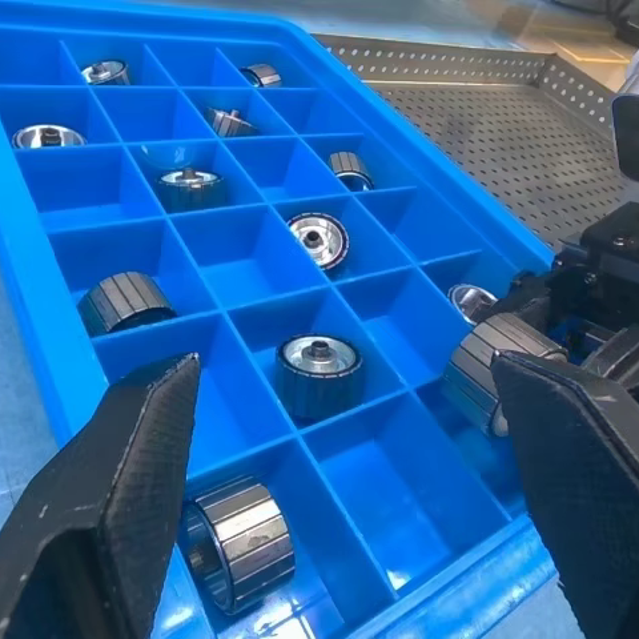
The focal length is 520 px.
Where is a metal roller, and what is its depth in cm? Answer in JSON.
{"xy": [237, 539], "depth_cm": 14.9}
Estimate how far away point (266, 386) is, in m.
0.18
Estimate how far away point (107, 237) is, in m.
0.22
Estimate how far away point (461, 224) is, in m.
0.28
